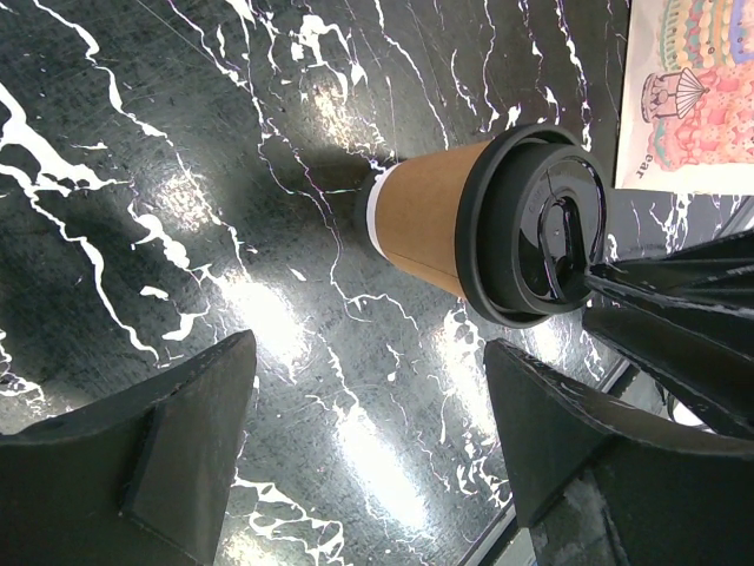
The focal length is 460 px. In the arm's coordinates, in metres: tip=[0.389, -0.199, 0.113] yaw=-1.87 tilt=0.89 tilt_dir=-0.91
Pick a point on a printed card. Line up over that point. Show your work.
Printed card: at (695, 94)
Where the gripper would land: (258, 295)
Offset right in the picture ~ 0.314 m
Offset up in the picture ~ 0.129 m
Picture right, in the arm's axes = (cos(yaw), sin(yaw)) = (cos(-1.87), sin(-1.87)) = (-0.295, -0.956)
Picture up, in the arm's axes = (-sin(yaw), cos(yaw)) = (0.956, -0.295)
Move = offset right * picture right + offset up * picture up = 0.314 * (-0.295, -0.956) + 0.129 * (0.956, -0.295) = (0.031, -0.338) m
Target = tip + move = (0.389, -0.199) + (0.031, -0.338) = (0.420, -0.537) m
Length of the move = sqrt(0.031**2 + (-0.338)**2) = 0.339 m
Lined up before the move (within 0.02 m)? 0.339 >= 0.02, so no
